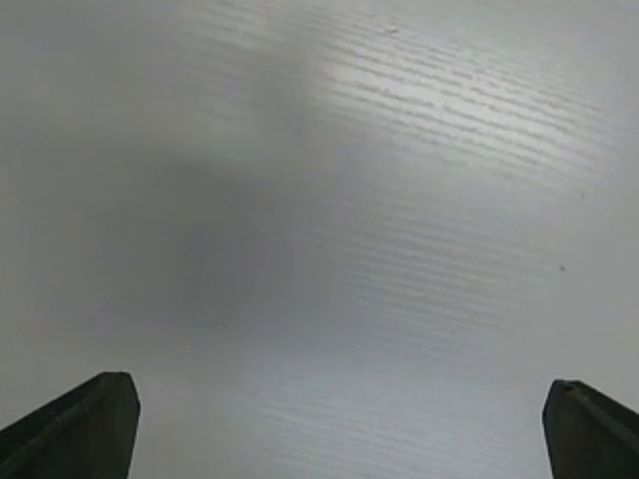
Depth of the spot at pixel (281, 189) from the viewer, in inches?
12.3 inches
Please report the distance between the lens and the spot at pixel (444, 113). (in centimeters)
30.7 centimeters
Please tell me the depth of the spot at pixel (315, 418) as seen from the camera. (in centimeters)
33.3 centimeters
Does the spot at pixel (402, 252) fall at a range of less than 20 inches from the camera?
yes
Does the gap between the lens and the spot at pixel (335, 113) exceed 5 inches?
yes
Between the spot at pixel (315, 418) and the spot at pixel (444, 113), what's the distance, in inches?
5.5 inches
